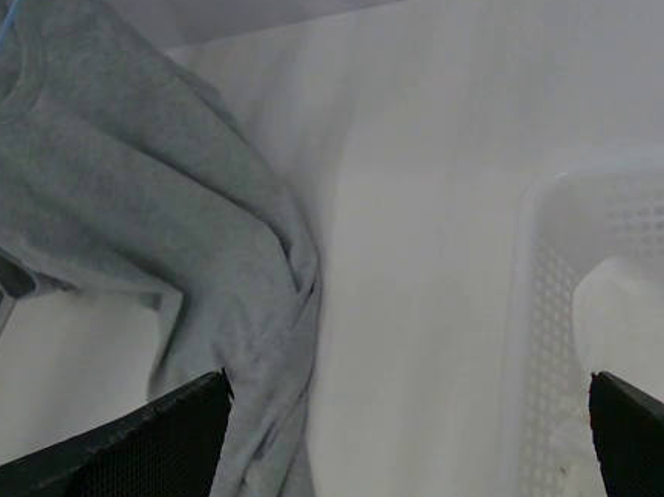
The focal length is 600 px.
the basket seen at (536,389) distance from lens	35.4 cm.
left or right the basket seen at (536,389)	Right.
